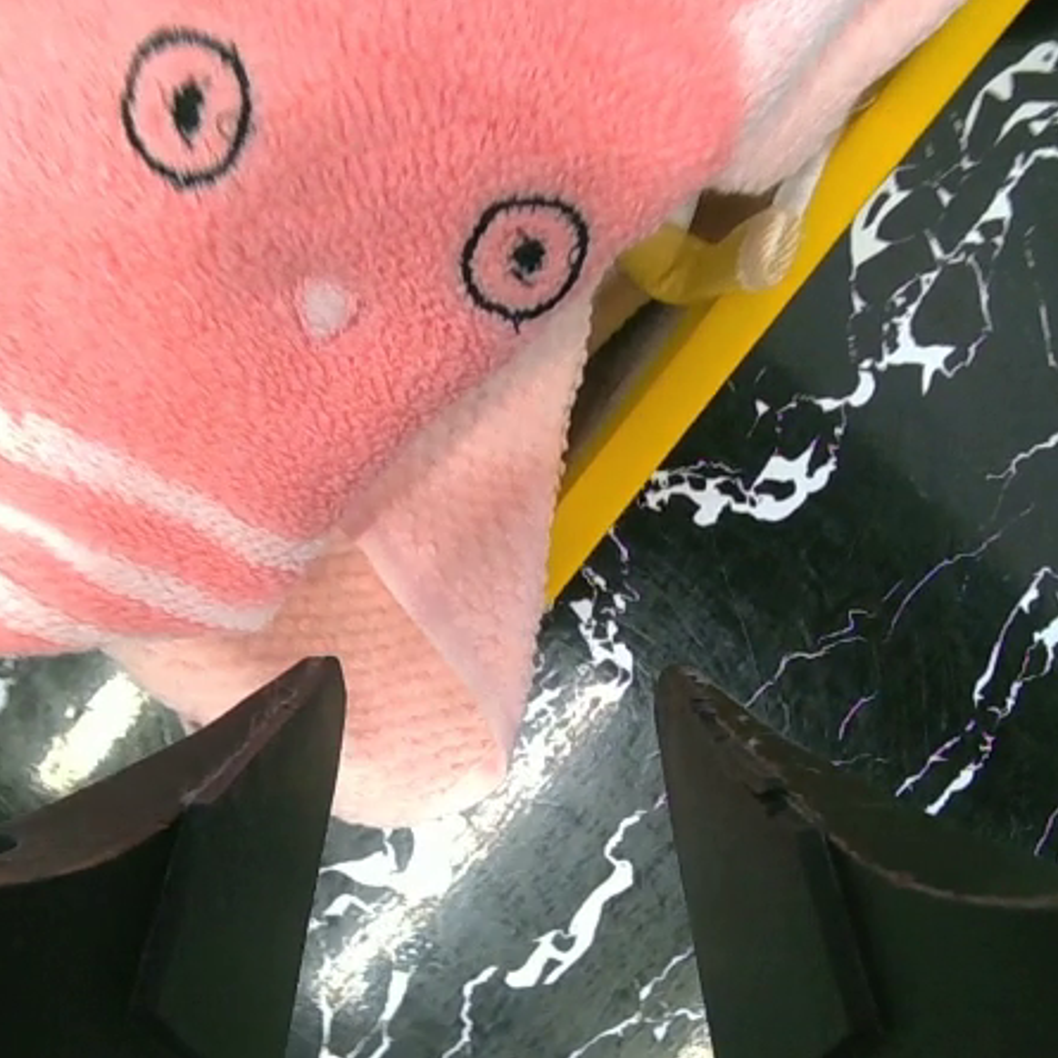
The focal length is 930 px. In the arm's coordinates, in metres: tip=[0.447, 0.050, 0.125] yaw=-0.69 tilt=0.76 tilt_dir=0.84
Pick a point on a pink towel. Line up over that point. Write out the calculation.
Pink towel: pixel (169, 310)
Where the gripper would land: (492, 648)
Offset right in the picture ~ -0.050 m
Offset up in the picture ~ 0.059 m
Picture right, in the arm's axes = (cos(yaw), sin(yaw)) = (cos(-0.69), sin(-0.69)) = (0.771, -0.637)
Picture up, in the arm's axes = (-sin(yaw), cos(yaw)) = (0.637, 0.771)
Move = offset right * picture right + offset up * picture up = -0.050 * (0.771, -0.637) + 0.059 * (0.637, 0.771) = (-0.001, 0.077) m
Goal = tip + move = (0.447, 0.050) + (-0.001, 0.077) = (0.446, 0.127) m
Length of the move = sqrt((-0.001)**2 + 0.077**2) = 0.077 m
Lined up before moving (within 0.02 m)? 0.077 >= 0.02, so no
